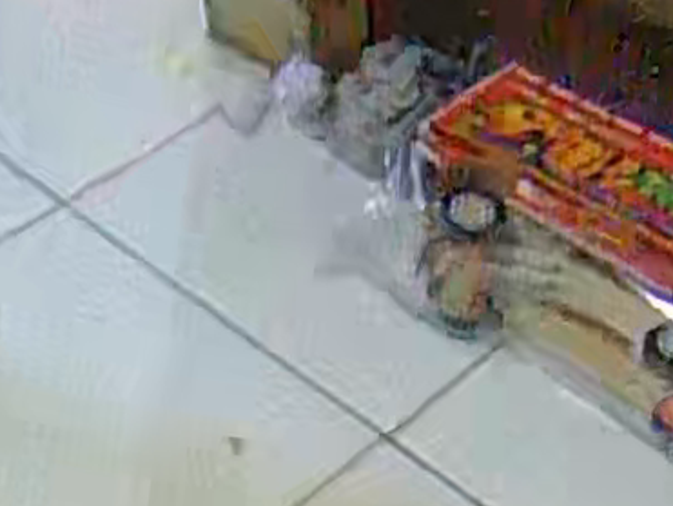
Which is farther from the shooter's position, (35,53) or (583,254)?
(35,53)

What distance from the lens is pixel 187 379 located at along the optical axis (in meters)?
0.94

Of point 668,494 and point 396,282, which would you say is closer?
point 668,494

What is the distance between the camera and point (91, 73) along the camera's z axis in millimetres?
1274

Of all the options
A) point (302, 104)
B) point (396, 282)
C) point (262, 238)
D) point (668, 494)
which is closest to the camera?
point (668, 494)

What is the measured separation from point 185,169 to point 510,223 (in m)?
0.34

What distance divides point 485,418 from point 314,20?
16.56 inches

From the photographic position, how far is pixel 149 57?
4.124 ft

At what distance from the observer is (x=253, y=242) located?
1111mm

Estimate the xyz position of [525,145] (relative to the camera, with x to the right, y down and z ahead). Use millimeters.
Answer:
(139, -79, 969)

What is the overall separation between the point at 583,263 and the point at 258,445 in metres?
0.26

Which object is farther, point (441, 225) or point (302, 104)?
point (302, 104)

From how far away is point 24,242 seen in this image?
1071mm

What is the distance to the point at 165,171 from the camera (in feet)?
3.76

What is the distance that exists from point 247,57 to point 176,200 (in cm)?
17.0

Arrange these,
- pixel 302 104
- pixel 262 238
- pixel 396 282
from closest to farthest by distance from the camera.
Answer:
pixel 396 282
pixel 262 238
pixel 302 104

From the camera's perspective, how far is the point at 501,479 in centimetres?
90.9

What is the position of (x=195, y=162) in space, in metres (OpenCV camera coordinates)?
(-0.121, -0.077, 1.138)

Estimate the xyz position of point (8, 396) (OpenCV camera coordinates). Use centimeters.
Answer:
(-23.4, 10.2, 94.3)

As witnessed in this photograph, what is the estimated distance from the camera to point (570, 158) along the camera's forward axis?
0.97m

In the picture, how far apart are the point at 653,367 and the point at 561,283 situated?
94 mm

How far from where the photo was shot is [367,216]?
1.04m

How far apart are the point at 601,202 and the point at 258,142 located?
1.156 feet
